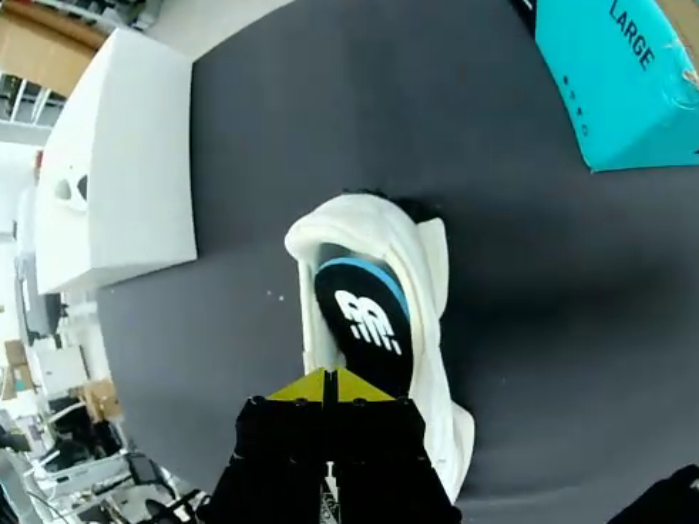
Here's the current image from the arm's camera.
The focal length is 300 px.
The spot at pixel (x=530, y=192) closer than the spot at pixel (x=241, y=150)?
Answer: yes
Check if the spot at pixel (x=200, y=143) is closer to camera than the spot at pixel (x=497, y=385).
Answer: no
I'd like to know how much farther the spot at pixel (x=350, y=56) is than the spot at pixel (x=507, y=284) from where the camera is.
Answer: The spot at pixel (x=350, y=56) sits 3.8 cm further back.
How far away does the spot at pixel (x=135, y=400) sit from the point where this was shot?
Answer: 42.8 cm from the camera.
Determine the distance from the spot at pixel (x=507, y=284) to the spot at pixel (x=497, y=385).
Answer: Somewhere around 8.3 cm.
